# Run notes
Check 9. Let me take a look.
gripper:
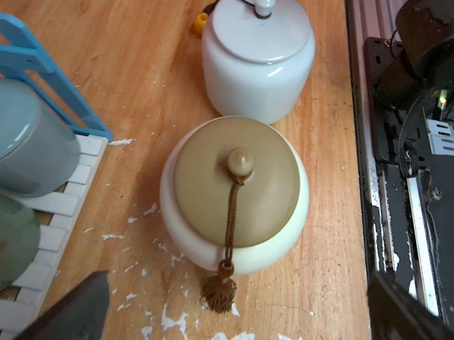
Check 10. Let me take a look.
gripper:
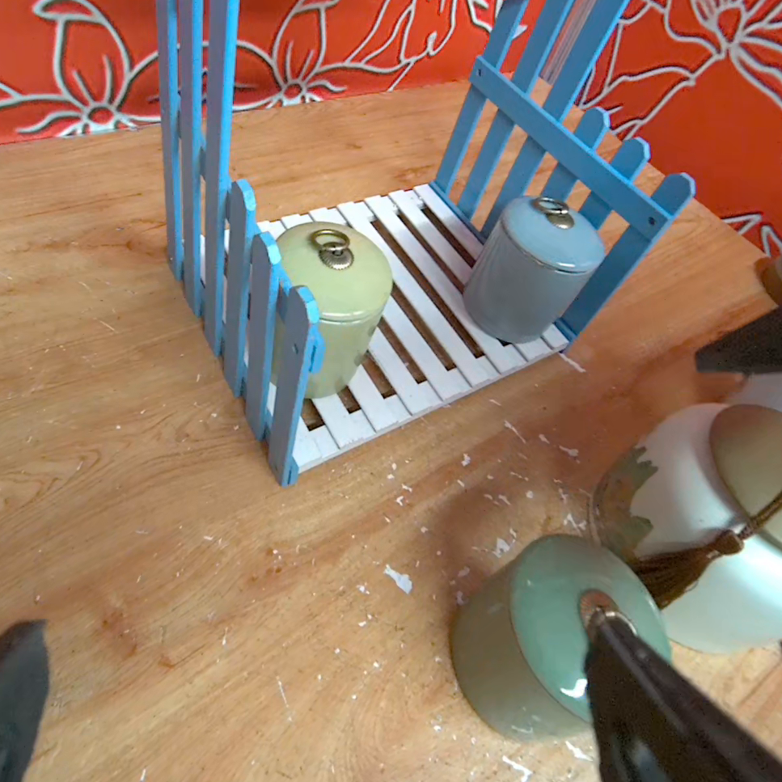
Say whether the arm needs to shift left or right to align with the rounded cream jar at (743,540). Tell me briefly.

Confirmed: right.

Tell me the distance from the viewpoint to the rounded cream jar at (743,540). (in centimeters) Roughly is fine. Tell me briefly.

Somewhere near 29 centimetres.

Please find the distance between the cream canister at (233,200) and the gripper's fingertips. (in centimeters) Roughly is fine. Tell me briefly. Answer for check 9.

Around 9 centimetres, I'd say.

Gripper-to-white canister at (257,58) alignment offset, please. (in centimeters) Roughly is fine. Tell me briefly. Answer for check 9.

Roughly 2 centimetres right and 4 centimetres up.

